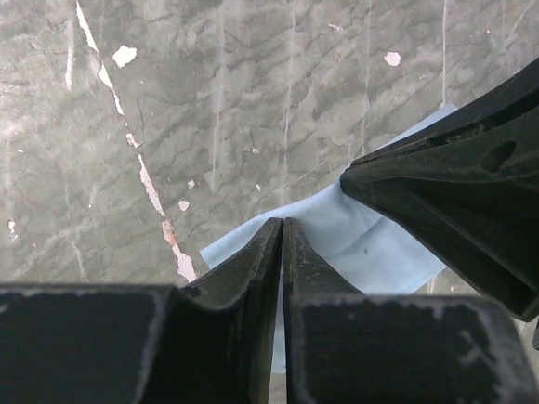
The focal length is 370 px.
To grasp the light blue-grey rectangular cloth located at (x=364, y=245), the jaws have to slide right.
